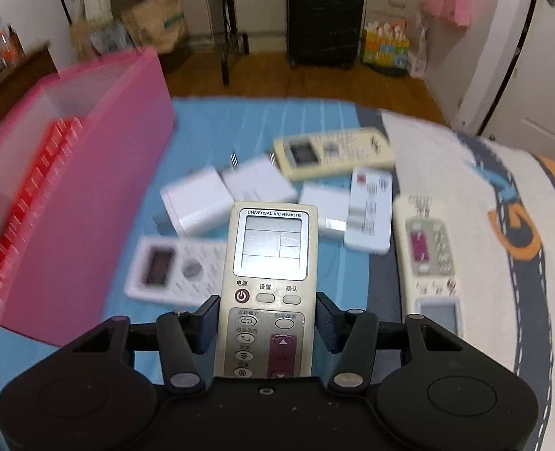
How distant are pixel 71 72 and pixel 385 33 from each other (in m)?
1.490

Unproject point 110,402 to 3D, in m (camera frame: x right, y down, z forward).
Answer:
(-0.035, 0.037, 0.042)

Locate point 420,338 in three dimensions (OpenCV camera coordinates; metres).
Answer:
(0.044, 0.034, 0.072)

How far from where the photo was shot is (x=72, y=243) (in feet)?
0.526

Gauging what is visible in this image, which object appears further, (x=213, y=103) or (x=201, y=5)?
(x=201, y=5)

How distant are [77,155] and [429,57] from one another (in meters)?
1.650

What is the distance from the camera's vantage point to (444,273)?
18.8 cm

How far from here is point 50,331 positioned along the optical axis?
0.433ft

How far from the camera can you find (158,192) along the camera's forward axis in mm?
258

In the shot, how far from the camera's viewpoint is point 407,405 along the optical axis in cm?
4.4

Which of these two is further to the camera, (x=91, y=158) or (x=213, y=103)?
(x=213, y=103)

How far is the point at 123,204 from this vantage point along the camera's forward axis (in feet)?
0.732

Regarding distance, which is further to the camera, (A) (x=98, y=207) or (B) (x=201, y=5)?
(B) (x=201, y=5)

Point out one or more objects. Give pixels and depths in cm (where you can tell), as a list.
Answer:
- door (530,92)
- pink box (95,188): 18.3 cm
- white adapter (324,207)

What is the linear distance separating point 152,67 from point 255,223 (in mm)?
226

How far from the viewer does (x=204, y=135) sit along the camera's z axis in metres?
0.305

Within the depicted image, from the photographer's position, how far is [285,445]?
0.126 ft

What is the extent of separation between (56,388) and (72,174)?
6.54 inches
